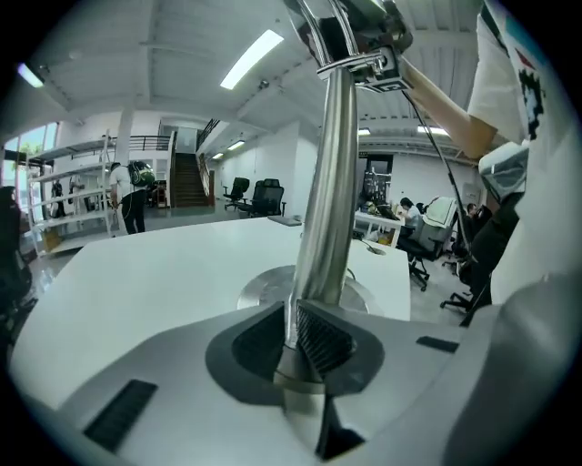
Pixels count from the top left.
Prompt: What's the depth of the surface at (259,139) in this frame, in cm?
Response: About 412.7 cm.

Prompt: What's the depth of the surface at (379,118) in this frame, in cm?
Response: About 240.4 cm.

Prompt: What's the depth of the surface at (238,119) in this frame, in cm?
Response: About 279.5 cm.

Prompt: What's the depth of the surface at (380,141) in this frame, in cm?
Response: About 334.9 cm.

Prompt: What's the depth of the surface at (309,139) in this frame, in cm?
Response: About 353.2 cm.

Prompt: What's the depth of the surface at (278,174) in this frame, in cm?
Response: About 386.4 cm.

